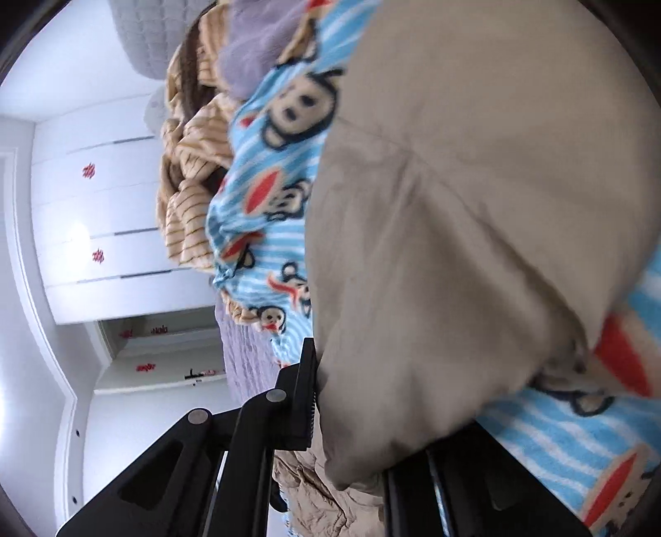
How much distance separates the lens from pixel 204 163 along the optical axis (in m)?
0.299

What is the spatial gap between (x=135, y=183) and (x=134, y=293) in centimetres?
93.6

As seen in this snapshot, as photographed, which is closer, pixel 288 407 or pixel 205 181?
pixel 288 407

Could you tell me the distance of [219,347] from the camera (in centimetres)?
293.9

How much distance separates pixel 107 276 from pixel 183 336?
178.9 centimetres

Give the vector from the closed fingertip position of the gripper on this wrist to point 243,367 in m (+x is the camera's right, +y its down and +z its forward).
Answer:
(-0.264, 0.245, 0.646)

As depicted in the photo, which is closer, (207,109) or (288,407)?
(288,407)

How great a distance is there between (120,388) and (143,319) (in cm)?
150.5

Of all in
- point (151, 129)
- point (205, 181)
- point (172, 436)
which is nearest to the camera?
point (172, 436)

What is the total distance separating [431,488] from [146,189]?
2.214 metres

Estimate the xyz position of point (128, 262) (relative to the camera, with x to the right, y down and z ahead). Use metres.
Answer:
(-1.632, -0.163, 1.662)

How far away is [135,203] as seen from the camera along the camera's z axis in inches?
60.59

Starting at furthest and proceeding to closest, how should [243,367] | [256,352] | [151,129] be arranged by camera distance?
1. [151,129]
2. [243,367]
3. [256,352]

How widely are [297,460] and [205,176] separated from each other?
48.1cm

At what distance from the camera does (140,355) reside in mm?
2502

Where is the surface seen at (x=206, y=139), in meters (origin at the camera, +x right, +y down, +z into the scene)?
(-0.156, -0.191, 0.274)

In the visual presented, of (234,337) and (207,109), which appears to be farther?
(234,337)

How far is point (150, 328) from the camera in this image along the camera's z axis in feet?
10.476

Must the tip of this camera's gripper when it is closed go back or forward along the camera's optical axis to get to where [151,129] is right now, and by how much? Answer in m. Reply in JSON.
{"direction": "forward", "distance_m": 1.073}

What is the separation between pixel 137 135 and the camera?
4.328 ft

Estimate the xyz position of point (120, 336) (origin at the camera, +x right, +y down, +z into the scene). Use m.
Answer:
(-2.795, 0.743, 2.605)

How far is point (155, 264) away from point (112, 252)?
421 millimetres

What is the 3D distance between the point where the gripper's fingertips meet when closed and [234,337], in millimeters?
806

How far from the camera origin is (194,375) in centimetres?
225.8

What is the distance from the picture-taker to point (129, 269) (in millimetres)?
1683

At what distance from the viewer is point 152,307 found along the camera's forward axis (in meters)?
1.899

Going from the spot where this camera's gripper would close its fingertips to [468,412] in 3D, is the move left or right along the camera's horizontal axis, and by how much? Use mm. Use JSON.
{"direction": "right", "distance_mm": 41}
